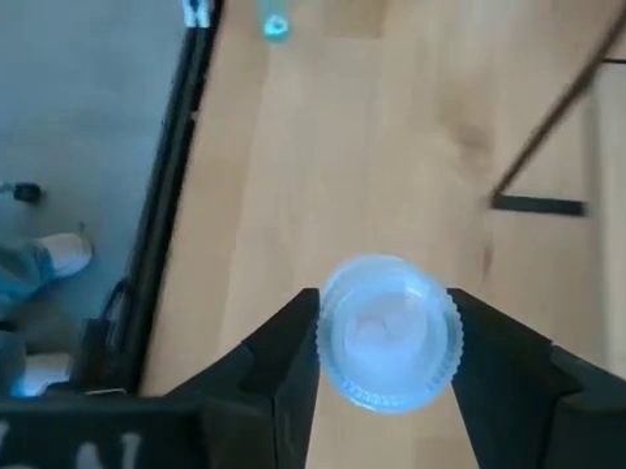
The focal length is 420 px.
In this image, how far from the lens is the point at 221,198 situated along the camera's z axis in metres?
0.332

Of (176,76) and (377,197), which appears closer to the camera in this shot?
(377,197)

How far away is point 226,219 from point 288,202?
0.162 ft

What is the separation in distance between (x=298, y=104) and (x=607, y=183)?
241 mm

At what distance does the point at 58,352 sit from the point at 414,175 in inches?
46.00

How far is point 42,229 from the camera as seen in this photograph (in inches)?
47.75

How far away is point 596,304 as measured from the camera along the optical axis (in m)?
0.150

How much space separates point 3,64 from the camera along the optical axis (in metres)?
1.353

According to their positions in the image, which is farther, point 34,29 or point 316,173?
point 34,29

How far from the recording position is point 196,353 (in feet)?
1.003

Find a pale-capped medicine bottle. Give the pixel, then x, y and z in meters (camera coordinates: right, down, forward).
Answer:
(387, 330), at (0.016, 0.020, 0.089)

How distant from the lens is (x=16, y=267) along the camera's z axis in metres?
1.095

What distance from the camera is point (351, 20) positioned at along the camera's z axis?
356 mm

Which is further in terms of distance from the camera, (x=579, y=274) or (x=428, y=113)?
(x=428, y=113)

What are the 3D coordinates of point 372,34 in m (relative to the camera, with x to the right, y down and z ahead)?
(0.050, -0.167, 0.350)

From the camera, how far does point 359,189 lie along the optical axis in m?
0.319

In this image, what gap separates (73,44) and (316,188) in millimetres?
1371

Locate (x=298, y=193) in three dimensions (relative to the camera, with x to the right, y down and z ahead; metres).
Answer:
(-0.011, -0.031, 0.325)
